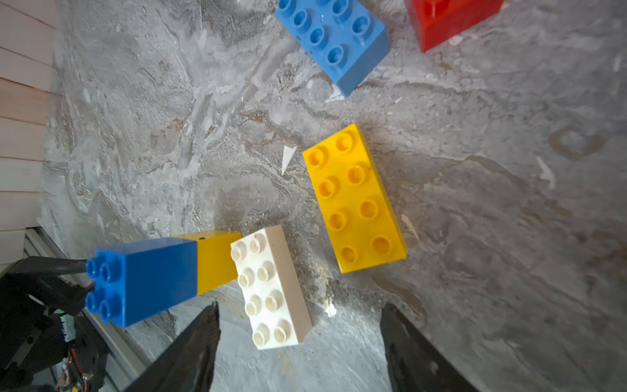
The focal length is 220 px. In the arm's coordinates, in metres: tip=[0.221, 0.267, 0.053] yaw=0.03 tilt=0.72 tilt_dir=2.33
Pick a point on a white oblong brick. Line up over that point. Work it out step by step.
White oblong brick: at (271, 288)
Going straight down, the gripper lands at: (338, 287)
Gap right in the picture ~ -0.034 m
Gap up in the picture ~ 0.000 m
Picture right, in the arm's axes = (cos(yaw), sin(yaw)) = (cos(0.03), sin(0.03)) = (1.000, 0.030)
Picture up, in the arm's axes = (-sin(yaw), cos(yaw)) = (-0.030, 1.000)
Move = gap right * picture right + gap up * picture up = -0.034 * (1.000, 0.030) + 0.000 * (-0.030, 1.000) = (-0.034, -0.001) m
Target = tip + move = (0.221, 0.267) + (-0.034, -0.001) = (0.187, 0.266) m
Distance to move = sqrt((-0.034)**2 + (-0.001)**2) = 0.034 m
Lined up before the move (within 0.02 m)? 0.034 >= 0.02, so no
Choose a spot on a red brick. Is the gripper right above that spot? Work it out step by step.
Red brick: at (447, 20)
Going straight down, the gripper lands at: (338, 287)
Gap right in the picture ~ 0.058 m
Gap up in the picture ~ 0.120 m
Picture right, in the arm's axes = (cos(yaw), sin(yaw)) = (cos(0.03), sin(0.03)) = (1.000, 0.030)
Picture up, in the arm's axes = (-sin(yaw), cos(yaw)) = (-0.030, 1.000)
Move = gap right * picture right + gap up * picture up = 0.058 * (1.000, 0.030) + 0.120 * (-0.030, 1.000) = (0.054, 0.122) m
Target = tip + move = (0.221, 0.267) + (0.054, 0.122) = (0.275, 0.389) m
Distance to move = sqrt(0.054**2 + 0.122**2) = 0.133 m
Lined up (within 0.02 m)? 0.133 >= 0.02, so no
